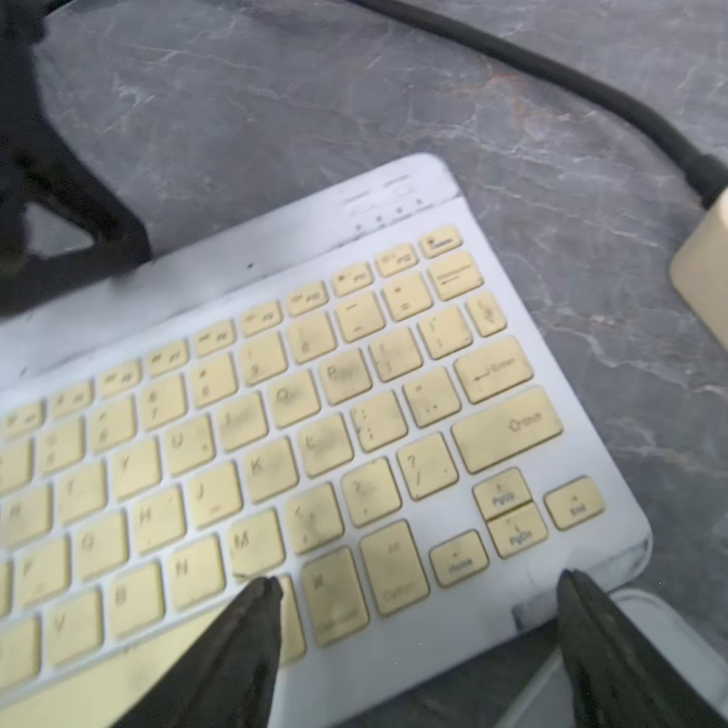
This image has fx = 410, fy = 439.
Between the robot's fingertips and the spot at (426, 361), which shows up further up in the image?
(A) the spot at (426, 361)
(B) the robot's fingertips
A

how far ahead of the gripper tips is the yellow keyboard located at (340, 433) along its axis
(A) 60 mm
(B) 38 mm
B

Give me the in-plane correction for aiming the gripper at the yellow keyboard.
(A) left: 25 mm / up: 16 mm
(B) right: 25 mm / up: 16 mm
A

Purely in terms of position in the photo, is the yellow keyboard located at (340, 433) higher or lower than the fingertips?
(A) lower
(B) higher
B

